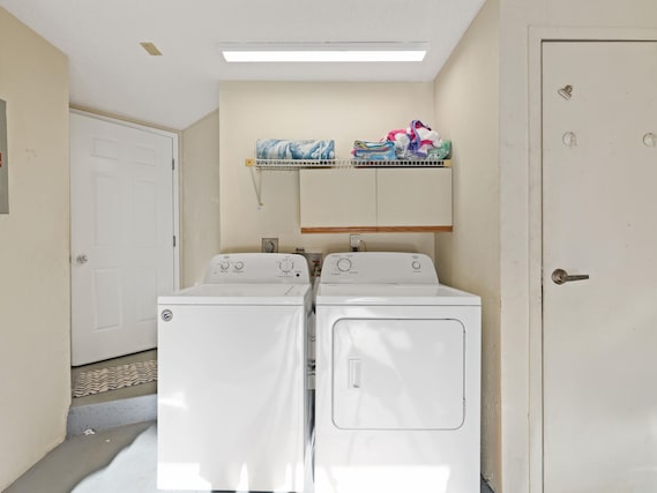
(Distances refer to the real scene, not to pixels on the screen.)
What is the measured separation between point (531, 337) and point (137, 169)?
2926mm

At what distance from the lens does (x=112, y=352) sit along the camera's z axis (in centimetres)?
294

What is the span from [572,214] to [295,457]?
5.14 feet

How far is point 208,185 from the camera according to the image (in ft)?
10.7

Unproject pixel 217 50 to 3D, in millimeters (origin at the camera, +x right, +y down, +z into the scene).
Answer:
(-609, -1076, 2139)

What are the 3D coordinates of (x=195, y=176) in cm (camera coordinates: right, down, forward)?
(-113, -60, 331)

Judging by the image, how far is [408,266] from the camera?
2.35 m

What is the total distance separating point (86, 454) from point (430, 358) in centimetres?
179

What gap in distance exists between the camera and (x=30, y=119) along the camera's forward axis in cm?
189

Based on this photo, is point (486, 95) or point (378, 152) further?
point (378, 152)

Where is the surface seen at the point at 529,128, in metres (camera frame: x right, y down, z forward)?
(0.84, -0.49, 1.65)

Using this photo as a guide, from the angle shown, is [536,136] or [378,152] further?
[378,152]

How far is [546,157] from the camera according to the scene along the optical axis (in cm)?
166

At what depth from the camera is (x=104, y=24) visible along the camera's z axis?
1876mm

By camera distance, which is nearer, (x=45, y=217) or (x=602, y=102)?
(x=602, y=102)

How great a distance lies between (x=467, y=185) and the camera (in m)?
2.07

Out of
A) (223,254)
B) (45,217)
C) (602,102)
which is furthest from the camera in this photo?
(223,254)

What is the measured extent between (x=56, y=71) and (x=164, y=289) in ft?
5.81

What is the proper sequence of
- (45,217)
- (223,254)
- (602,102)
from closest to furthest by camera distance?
(602,102)
(45,217)
(223,254)

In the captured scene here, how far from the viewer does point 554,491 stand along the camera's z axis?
5.48ft

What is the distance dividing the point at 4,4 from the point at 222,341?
1.76 metres

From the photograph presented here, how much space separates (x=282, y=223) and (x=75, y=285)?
1.54 meters

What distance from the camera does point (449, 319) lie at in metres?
1.68
